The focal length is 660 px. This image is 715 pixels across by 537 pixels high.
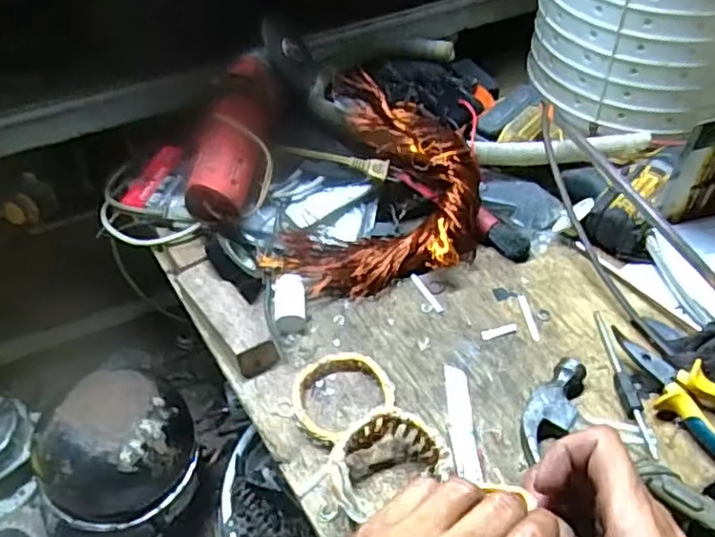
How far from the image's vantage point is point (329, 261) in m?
0.668

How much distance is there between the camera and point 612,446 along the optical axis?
12.99 inches

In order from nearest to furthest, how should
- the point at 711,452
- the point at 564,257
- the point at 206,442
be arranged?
the point at 711,452 → the point at 564,257 → the point at 206,442

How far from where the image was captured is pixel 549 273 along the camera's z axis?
68.3cm

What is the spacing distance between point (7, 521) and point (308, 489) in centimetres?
50.3

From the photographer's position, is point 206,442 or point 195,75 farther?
point 206,442

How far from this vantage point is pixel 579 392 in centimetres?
58.4

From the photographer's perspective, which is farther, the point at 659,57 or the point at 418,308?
the point at 659,57

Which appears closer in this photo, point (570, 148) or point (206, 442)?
point (570, 148)

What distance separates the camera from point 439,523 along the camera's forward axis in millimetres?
316

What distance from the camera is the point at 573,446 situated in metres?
0.342

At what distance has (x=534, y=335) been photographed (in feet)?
2.084

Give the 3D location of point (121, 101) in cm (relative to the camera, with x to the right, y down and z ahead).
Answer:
(-29.0, -20.5, 82.2)

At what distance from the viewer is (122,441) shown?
2.328ft

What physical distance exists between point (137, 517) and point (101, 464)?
3.12 inches

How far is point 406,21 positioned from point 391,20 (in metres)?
0.020

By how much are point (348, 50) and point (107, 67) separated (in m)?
0.295

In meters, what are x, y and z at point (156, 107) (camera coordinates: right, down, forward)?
(-0.252, -0.201, 0.834)

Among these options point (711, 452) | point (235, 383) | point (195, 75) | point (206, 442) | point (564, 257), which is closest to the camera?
point (711, 452)

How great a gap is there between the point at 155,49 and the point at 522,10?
1.588ft

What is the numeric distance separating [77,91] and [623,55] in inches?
25.18

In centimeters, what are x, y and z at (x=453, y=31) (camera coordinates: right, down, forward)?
(13.6, -33.3, 92.8)

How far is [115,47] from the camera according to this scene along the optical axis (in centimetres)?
78.8
